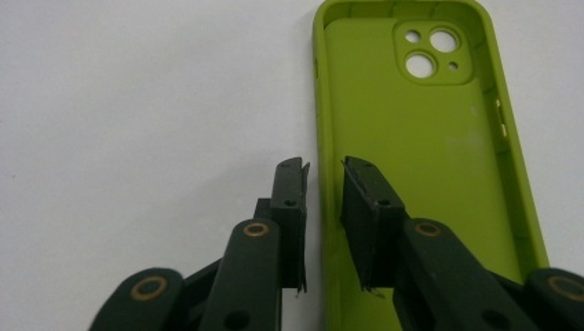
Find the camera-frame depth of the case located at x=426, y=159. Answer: 0.122 m.
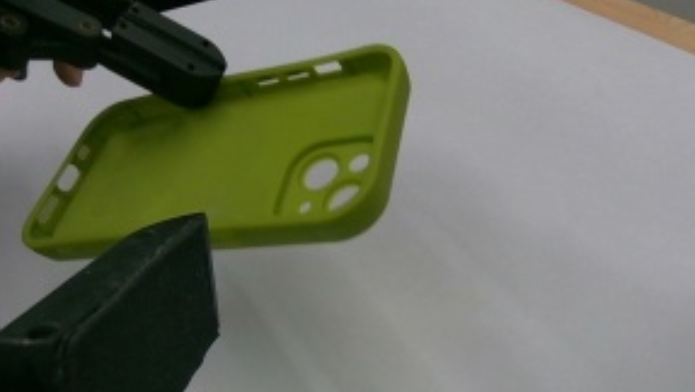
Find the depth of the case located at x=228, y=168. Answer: 0.197 m.
